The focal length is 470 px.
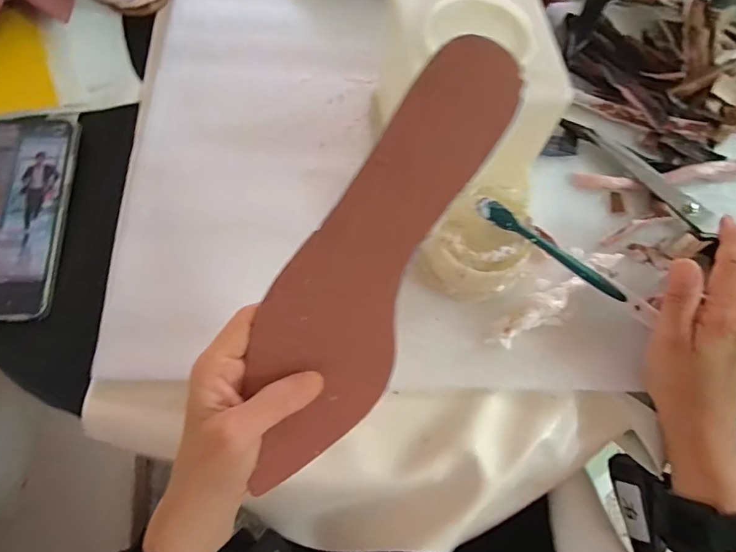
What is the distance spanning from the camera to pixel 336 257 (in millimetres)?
253

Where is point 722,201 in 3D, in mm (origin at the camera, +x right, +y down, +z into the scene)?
(287, -60, 379)

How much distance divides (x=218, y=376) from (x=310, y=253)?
3.44 inches

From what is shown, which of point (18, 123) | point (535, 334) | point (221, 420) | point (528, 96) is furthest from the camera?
point (18, 123)

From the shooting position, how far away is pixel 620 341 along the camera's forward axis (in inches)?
13.15

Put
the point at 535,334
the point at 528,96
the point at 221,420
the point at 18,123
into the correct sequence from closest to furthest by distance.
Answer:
the point at 221,420
the point at 528,96
the point at 535,334
the point at 18,123

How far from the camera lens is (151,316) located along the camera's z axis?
34.3 centimetres

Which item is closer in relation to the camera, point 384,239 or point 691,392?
point 384,239

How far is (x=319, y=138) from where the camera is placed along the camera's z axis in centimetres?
39.1

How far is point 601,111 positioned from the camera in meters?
0.409

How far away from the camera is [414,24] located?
0.963ft

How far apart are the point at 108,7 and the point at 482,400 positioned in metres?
0.468

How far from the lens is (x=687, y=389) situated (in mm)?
301

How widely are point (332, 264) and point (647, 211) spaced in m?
0.277

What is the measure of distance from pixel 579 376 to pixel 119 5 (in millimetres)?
504

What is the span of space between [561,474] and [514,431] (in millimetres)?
51

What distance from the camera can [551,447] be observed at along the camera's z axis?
0.322m

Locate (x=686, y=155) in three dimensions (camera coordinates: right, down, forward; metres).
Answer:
(0.266, -0.101, 0.391)

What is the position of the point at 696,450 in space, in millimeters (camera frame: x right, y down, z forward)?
(208, 111, 298)

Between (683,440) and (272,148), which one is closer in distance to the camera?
(683,440)

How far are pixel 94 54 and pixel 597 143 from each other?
434 mm

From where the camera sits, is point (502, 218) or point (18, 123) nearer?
point (502, 218)

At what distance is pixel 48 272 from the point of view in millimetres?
334
